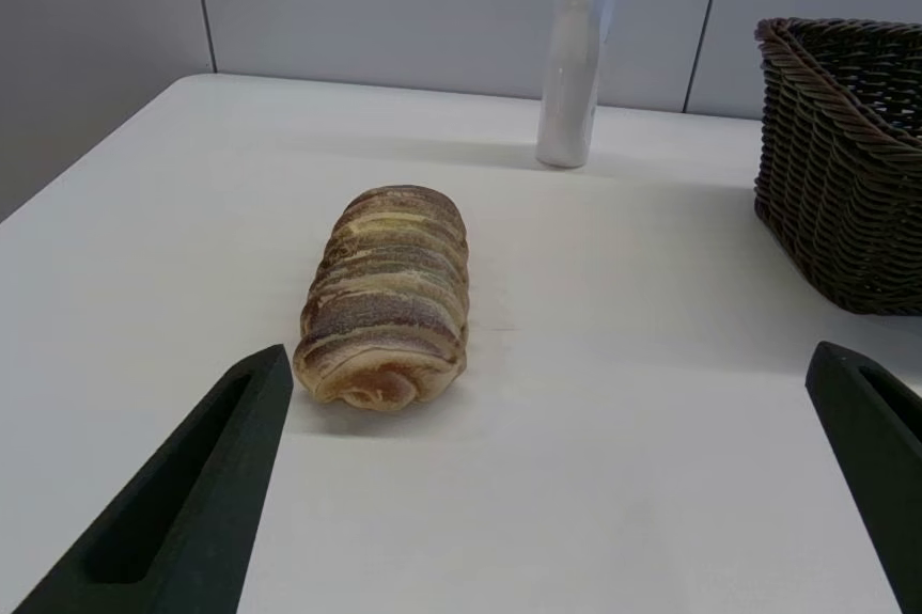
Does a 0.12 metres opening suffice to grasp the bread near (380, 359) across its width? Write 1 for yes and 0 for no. 1
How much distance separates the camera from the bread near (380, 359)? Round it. Approximately 0.26 metres.
